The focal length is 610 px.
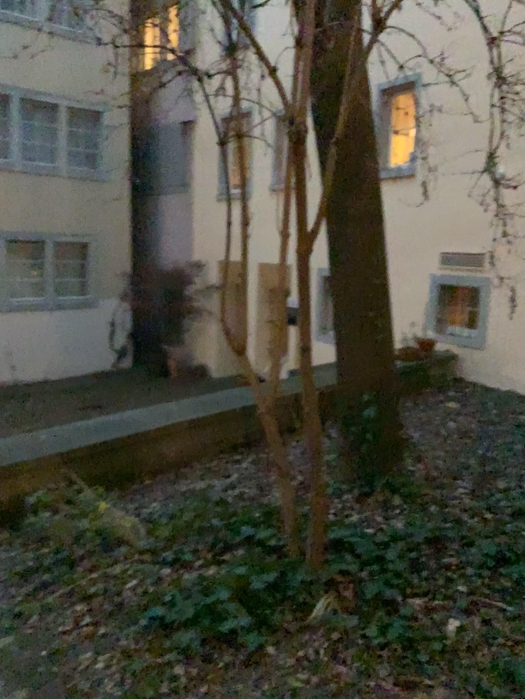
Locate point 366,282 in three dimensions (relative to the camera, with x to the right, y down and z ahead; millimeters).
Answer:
(591, -382, 3465)

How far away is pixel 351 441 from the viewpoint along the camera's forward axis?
3574 millimetres

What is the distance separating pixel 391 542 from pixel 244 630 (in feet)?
2.76

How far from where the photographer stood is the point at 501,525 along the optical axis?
305 centimetres

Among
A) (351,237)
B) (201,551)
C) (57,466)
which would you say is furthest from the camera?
(57,466)

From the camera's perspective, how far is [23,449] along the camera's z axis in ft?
12.4

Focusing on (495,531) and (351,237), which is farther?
(351,237)

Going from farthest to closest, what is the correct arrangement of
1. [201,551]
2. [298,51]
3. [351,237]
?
[351,237] → [201,551] → [298,51]

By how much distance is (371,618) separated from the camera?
235cm

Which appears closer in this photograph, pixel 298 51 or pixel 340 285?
pixel 298 51

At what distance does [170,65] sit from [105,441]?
236 cm

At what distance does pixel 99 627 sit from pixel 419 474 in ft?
5.65

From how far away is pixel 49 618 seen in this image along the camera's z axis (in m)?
2.51

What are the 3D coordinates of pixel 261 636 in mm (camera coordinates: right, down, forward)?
(-5, 1087, 2311)

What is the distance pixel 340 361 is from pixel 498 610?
5.05ft

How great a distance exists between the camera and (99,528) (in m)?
3.21

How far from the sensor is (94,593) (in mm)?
2681

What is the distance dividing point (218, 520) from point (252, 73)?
219 centimetres

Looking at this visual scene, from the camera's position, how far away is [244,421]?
15.7ft

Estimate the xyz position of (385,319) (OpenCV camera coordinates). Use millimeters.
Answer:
(714, -174, 3515)

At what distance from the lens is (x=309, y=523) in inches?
105

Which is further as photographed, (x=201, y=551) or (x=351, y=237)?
(x=351, y=237)

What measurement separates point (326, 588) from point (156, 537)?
3.24 ft
